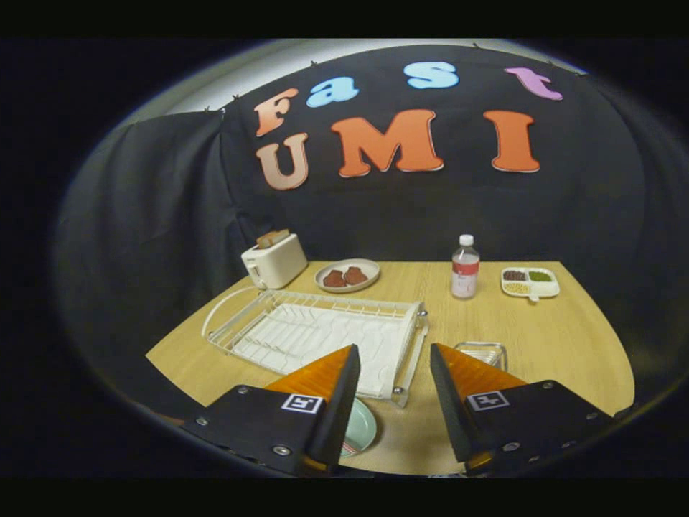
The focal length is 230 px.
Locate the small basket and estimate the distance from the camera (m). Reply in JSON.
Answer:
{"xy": [482, 352], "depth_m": 0.309}

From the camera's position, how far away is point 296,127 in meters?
0.798

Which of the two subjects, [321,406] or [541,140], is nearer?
[321,406]

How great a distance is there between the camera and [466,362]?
0.100m

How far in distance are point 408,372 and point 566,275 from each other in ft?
1.893

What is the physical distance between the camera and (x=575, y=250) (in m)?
0.520

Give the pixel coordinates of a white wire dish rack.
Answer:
[322,334]

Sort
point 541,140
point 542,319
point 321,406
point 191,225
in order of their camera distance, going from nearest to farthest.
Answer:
point 321,406 < point 542,319 < point 541,140 < point 191,225

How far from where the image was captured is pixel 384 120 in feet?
2.133

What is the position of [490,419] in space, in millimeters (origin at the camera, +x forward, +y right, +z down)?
(49, 45, 62)

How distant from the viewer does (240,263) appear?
45.59 inches

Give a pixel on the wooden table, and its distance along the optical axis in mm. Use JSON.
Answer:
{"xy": [566, 345], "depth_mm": 266}

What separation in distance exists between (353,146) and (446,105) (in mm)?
355

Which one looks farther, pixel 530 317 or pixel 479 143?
pixel 479 143

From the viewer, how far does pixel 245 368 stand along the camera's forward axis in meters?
0.436

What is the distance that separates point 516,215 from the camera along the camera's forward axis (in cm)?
59.7

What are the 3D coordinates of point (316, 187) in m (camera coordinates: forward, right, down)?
(0.888, -0.119, -0.317)

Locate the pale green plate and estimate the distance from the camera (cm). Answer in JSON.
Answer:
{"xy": [359, 427], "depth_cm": 25.4}

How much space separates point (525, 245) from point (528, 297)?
0.290 m

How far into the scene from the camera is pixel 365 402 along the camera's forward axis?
1.010 feet

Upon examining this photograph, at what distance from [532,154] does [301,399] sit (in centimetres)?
83.6
